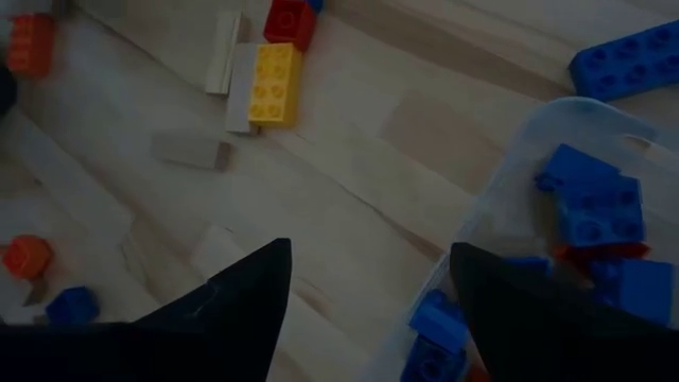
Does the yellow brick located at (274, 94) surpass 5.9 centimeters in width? No.
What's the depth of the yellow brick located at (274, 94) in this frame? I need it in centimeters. 27.0
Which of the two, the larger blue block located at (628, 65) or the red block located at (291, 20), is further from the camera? red block
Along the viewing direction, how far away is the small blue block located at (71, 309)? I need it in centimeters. 31.6
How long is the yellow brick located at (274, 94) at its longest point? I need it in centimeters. 6.5
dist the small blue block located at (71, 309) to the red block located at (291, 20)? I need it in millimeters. 325
